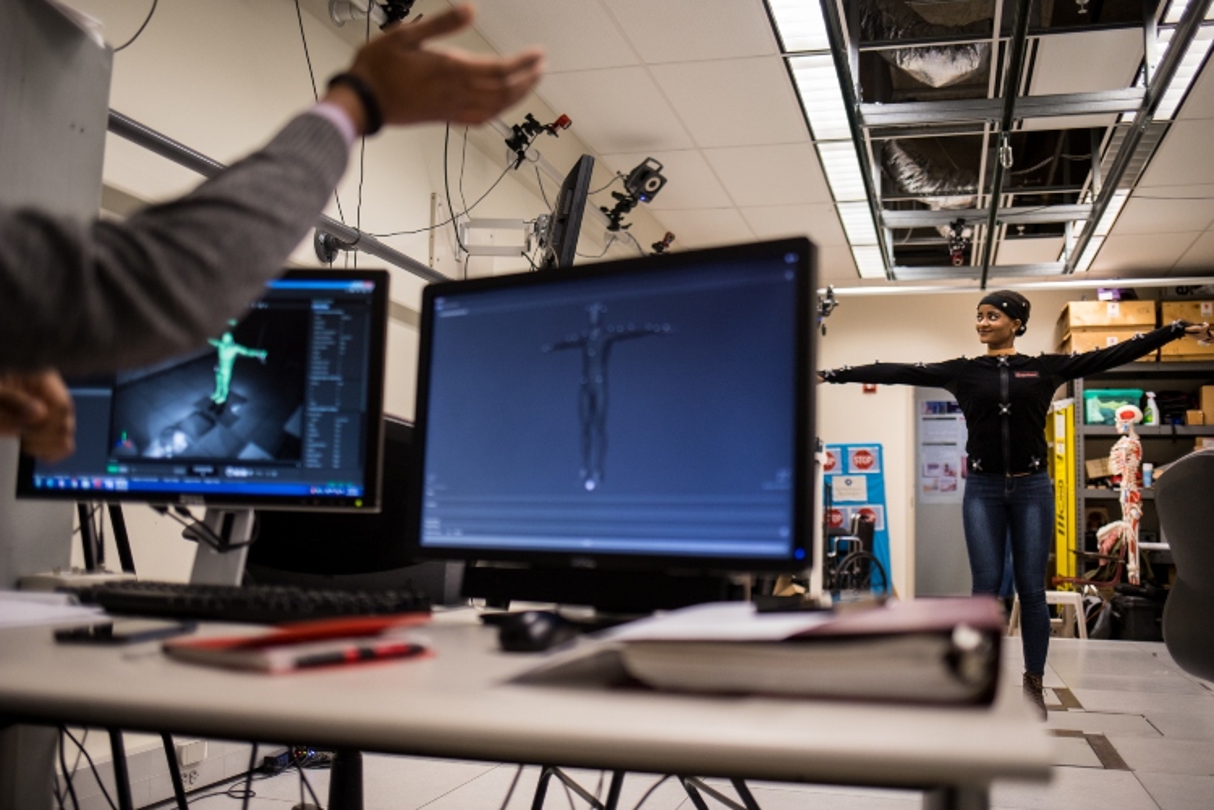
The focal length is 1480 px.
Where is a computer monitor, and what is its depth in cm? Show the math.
Location: (620, 418)
Opposite edges: (420, 457), (811, 383)
Apparent size = √((811 − 420)² + (457 − 383)²) = 398 px
Actual size ≈ 48.6 cm
Depth = focal length × actual size / apparent size = 1480 × 48.6 / 398 = 180.7 cm
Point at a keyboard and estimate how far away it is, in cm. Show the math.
Location: (245, 601)
Opposite edges: (70, 592), (429, 605)
Apparent size = √((429 − 70)² + (605 − 592)²) = 359 px
Actual size ≈ 45.2 cm
Depth = focal length × actual size / apparent size = 1480 × 45.2 / 359 = 186.3 cm
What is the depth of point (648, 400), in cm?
178.6
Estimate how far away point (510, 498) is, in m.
1.89
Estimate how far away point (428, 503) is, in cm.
196.9
